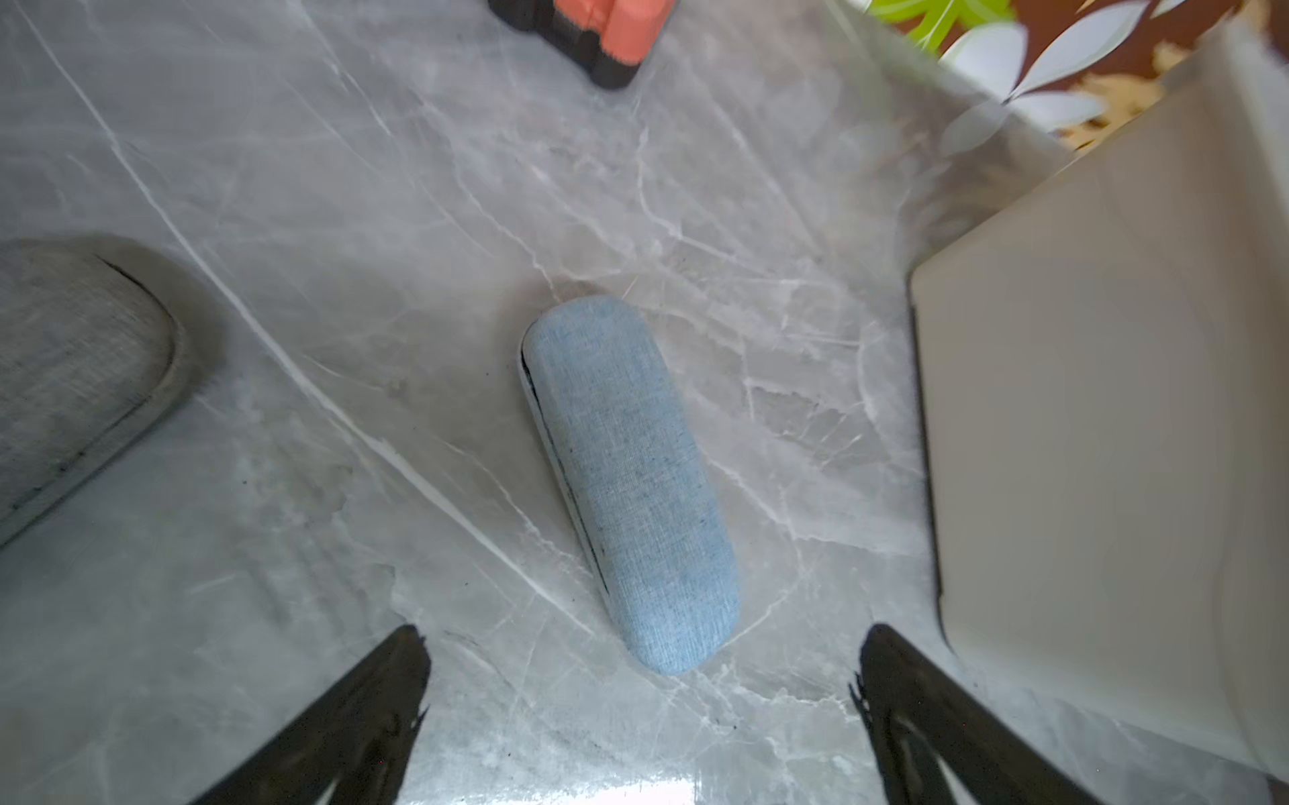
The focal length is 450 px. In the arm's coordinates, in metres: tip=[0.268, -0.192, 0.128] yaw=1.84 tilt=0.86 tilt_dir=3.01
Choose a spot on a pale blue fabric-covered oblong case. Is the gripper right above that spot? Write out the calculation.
Pale blue fabric-covered oblong case: pixel (624, 454)
Going straight down, the gripper lands at: (529, 600)
Gap right in the picture ≈ 0.029 m
Gap up in the picture ≈ 0.055 m
Picture right, in the arm's axes = (cos(yaw), sin(yaw)) = (cos(1.84), sin(1.84)) = (-0.266, 0.964)
Picture up, in the arm's axes = (-sin(yaw), cos(yaw)) = (-0.964, -0.266)
Move = gap right * picture right + gap up * picture up = 0.029 * (-0.266, 0.964) + 0.055 * (-0.964, -0.266) = (-0.061, 0.013) m
Goal = tip + move = (0.268, -0.192) + (-0.061, 0.013) = (0.207, -0.179) m
Distance to move = sqrt((-0.061)^2 + 0.013^2) = 0.062 m
Lined up (within 0.02 m)? 0.062 >= 0.02, so no
